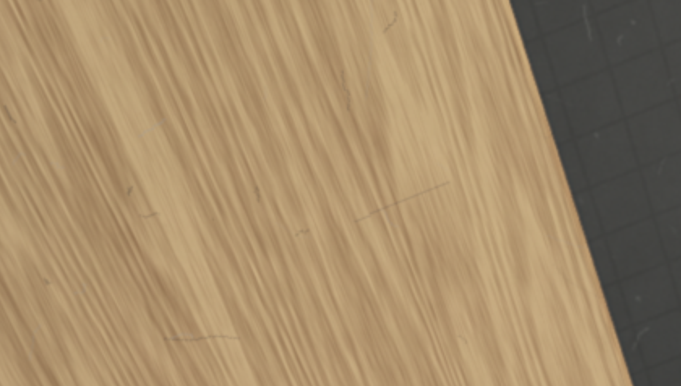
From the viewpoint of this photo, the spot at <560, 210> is 24.7cm away.
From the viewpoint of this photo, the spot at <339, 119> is 23.7cm away.
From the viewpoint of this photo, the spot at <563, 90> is 92.8cm away.
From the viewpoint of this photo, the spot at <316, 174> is 24.0cm away.
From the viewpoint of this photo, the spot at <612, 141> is 94.3cm away.
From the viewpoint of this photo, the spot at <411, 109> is 23.8cm away.
